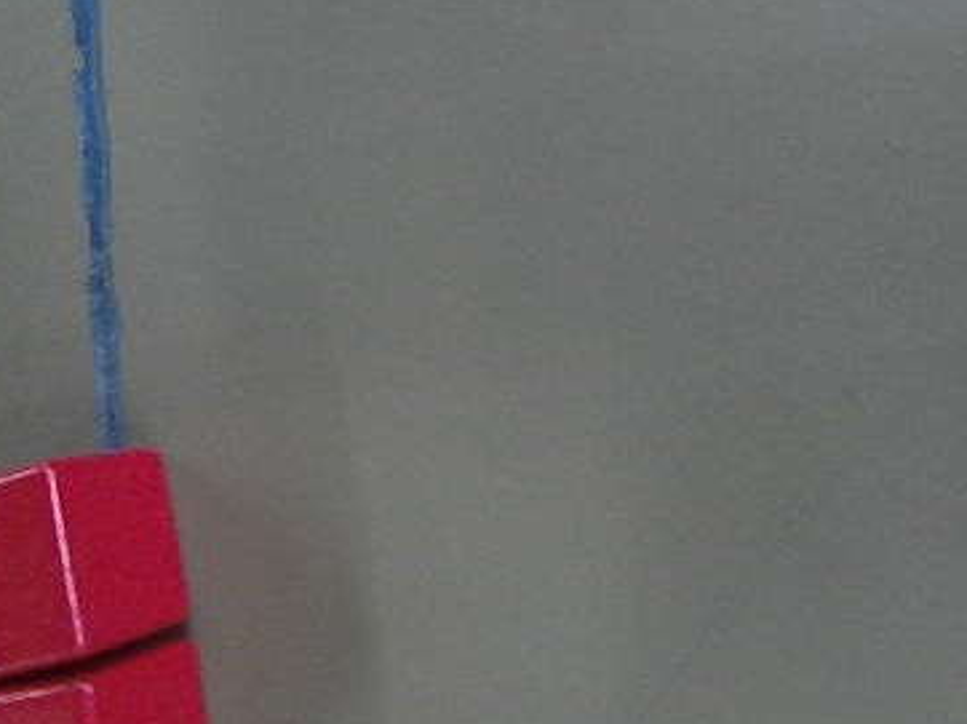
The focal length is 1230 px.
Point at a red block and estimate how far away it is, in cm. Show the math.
Pixel: (38, 567)
Endpoints: (19, 472), (57, 664)
Size in pixels = √((57 − 19)² + (664 − 472)²) = 196 px
Physical size ≈ 4.8 cm
Distance = focal length × physical size ÷ size in pixels = 1230 × 4.8 ÷ 196 = 30.1 cm
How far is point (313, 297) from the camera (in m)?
0.354
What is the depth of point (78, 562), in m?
0.313
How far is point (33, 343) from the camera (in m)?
0.374
